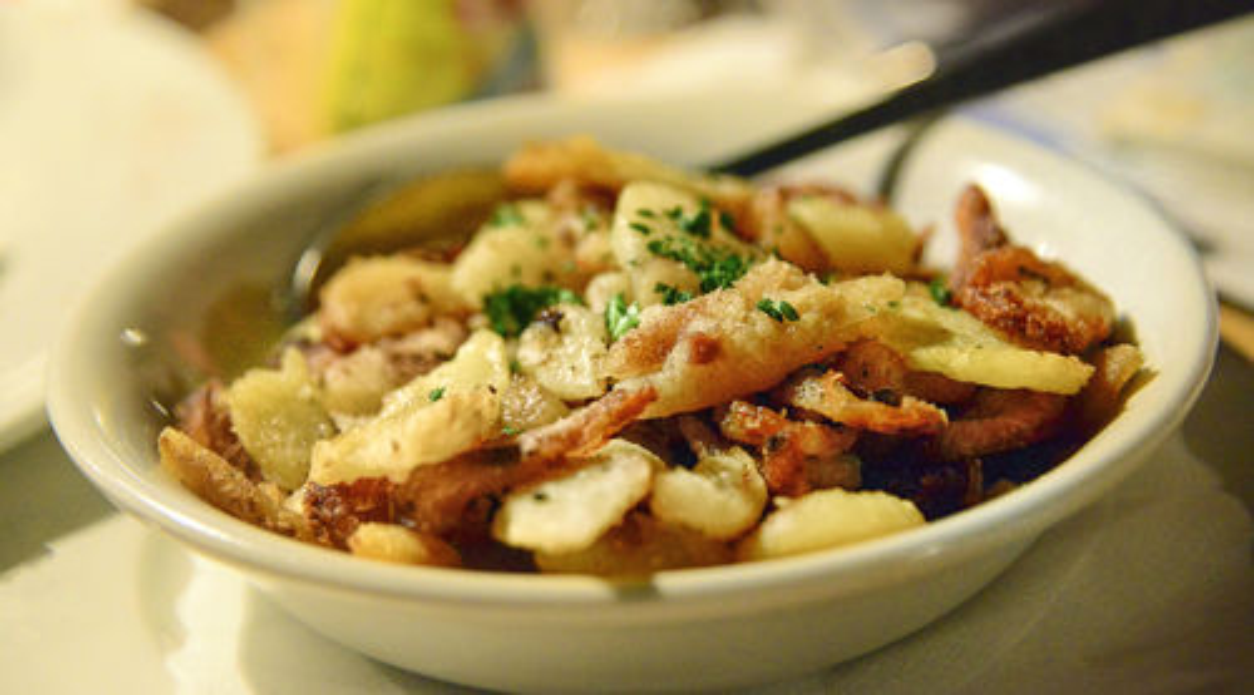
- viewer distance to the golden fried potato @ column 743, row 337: 27.2 cm
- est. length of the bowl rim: 15.7 cm
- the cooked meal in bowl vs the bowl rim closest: the bowl rim
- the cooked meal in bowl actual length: 15.6 cm
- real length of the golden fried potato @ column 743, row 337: 4.8 cm
